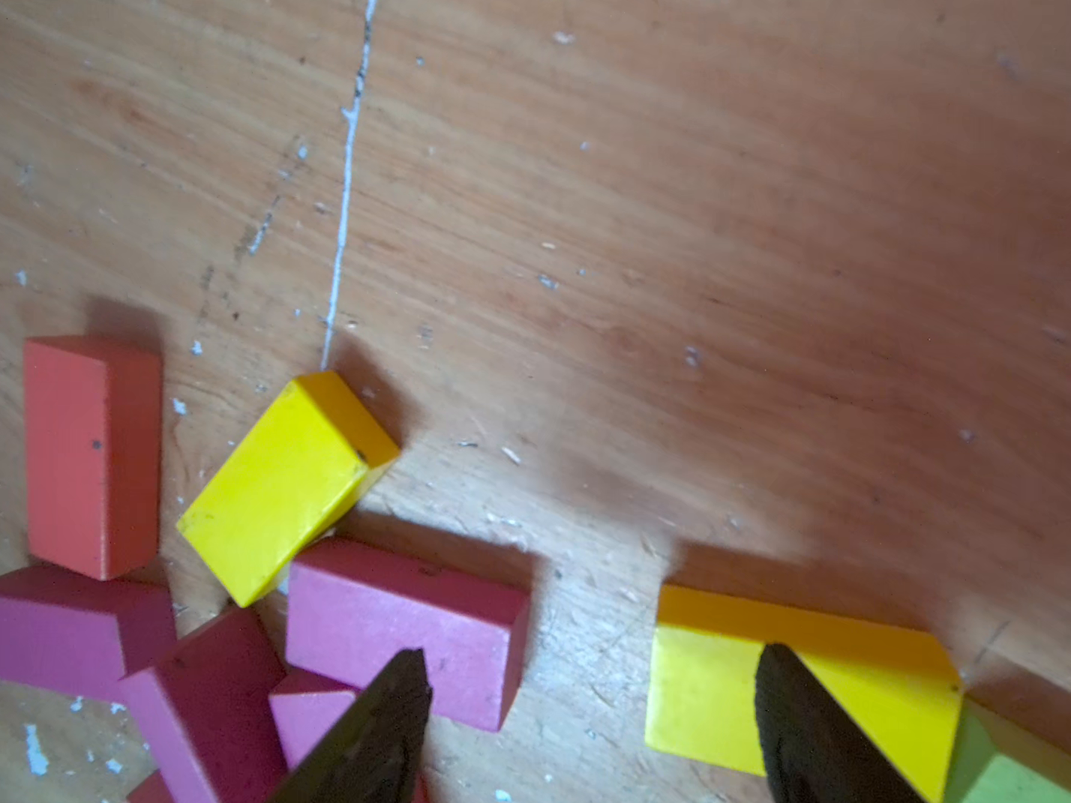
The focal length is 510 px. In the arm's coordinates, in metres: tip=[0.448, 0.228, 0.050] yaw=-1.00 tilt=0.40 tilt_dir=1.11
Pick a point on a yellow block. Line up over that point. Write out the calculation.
Yellow block: pixel (701, 696)
Going straight down, the gripper lands at: (628, 589)
Gap right in the picture ≈ 0.019 m
Gap up in the picture ≈ -0.013 m
Picture right, in the arm's axes = (cos(yaw), sin(yaw)) = (cos(-1.00), sin(-1.00)) = (0.540, -0.841)
Picture up, in the arm's axes = (-sin(yaw), cos(yaw)) = (0.841, 0.540)
Move = gap right × picture right + gap up × picture up = 0.019 × (0.540, -0.841) + (-0.013) × (0.841, 0.540) = (-0.001, -0.023) m
Goal = tip + move = (0.448, 0.228) + (-0.001, -0.023) = (0.447, 0.205) m
Length of the move = √((-0.001)² + (-0.023)²) = 0.023 m
Lined up to begin with (within 0.02 m)? 0.023 ≥ 0.02, so no
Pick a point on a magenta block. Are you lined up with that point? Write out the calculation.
Magenta block: pixel (390, 610)
Going straight down, the gripper lands at: (628, 589)
Gap right in the picture ≈ -0.058 m
Gap up in the picture ≈ -0.005 m
Picture right, in the arm's axes = (cos(yaw), sin(yaw)) = (cos(-1.00), sin(-1.00)) = (0.540, -0.841)
Picture up, in the arm's axes = (-sin(yaw), cos(yaw)) = (0.841, 0.540)
Move = gap right × picture right + gap up × picture up = -0.058 × (0.540, -0.841) + (-0.005) × (0.841, 0.540) = (-0.036, 0.046) m
Goal = tip + move = (0.448, 0.228) + (-0.036, 0.046) = (0.412, 0.274) m
Length of the move = √((-0.036)² + 0.046²) = 0.058 m
Lined up (within 0.02 m)? 0.058 ≥ 0.02, so no
